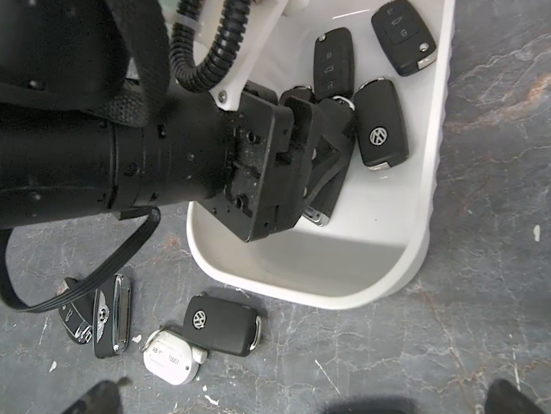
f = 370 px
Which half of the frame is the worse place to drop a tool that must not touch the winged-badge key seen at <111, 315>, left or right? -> left
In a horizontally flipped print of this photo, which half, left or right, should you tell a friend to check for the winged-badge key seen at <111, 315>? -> right
